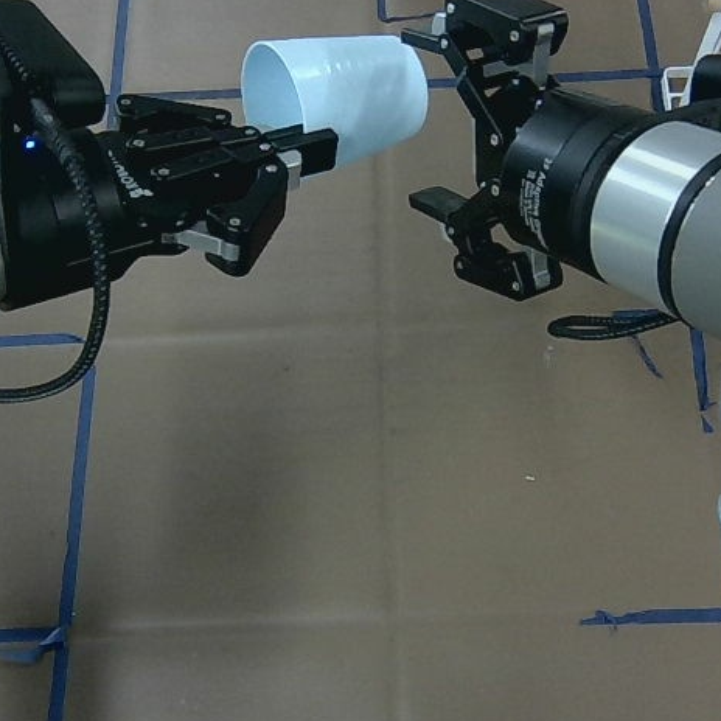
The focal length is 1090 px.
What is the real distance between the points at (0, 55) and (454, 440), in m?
0.508
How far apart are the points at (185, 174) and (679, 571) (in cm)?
49.3
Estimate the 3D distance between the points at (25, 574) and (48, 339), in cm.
19.4
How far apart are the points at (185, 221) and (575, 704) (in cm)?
46.9
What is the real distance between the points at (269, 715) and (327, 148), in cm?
42.6
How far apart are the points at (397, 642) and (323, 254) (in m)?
0.325
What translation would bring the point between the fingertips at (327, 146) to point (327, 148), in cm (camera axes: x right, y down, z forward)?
0.1, 0.3, -1.5
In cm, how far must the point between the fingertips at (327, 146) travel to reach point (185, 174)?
9.5
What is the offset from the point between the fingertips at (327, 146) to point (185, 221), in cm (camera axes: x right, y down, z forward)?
-6.1, 4.7, -7.7
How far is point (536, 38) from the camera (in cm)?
48.4
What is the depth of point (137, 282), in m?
0.913
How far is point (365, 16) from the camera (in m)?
1.016
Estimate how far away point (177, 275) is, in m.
0.912
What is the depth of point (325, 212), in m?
0.934
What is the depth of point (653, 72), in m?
0.967
